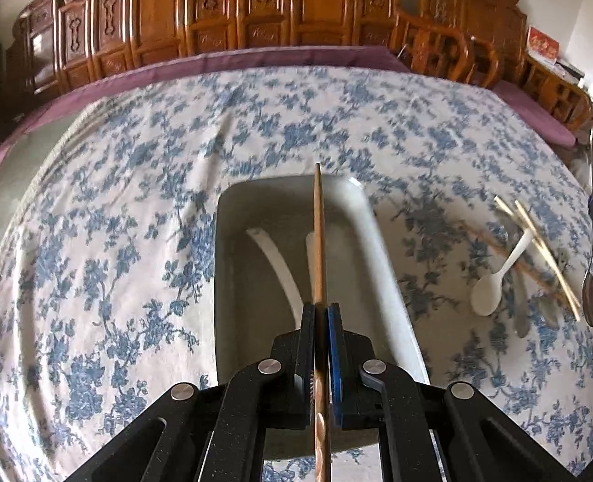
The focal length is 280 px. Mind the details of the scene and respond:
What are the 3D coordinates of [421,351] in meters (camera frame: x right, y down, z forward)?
(0.102, 0.092, 0.204)

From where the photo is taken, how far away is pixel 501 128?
1.460ft

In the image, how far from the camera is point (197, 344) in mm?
208

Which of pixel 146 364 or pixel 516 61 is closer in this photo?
pixel 146 364

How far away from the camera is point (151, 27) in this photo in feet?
2.740

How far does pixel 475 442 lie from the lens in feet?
0.138

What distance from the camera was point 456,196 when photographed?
310mm

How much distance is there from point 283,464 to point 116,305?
0.198m

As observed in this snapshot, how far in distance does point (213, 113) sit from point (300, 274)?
0.319 m

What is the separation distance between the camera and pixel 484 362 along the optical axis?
0.630ft

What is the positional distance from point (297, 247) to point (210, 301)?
0.304 feet

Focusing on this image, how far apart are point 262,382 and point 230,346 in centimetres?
12.3

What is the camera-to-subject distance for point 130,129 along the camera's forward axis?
1.308 feet

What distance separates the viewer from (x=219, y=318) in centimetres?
17.5

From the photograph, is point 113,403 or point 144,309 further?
point 144,309

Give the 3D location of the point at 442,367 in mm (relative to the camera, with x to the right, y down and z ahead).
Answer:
(119, 105, 194)

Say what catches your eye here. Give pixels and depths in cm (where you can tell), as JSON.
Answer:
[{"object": "counter", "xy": [116, 228], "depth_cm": 27.6}, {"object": "white plastic spoon", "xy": [490, 292], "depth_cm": 23.2}, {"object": "white tray", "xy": [235, 296], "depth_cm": 23.1}, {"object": "brown wooden chopstick", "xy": [320, 241]}]

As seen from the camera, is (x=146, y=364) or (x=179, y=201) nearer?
(x=146, y=364)
